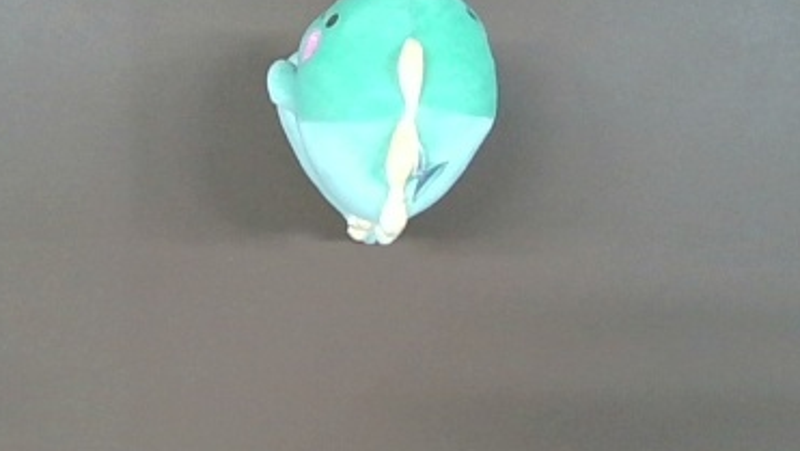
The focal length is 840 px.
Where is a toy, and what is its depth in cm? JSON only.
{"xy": [382, 96], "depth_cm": 39.3}
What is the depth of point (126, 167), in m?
0.579
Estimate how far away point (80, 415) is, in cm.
61.0
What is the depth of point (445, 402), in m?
0.604
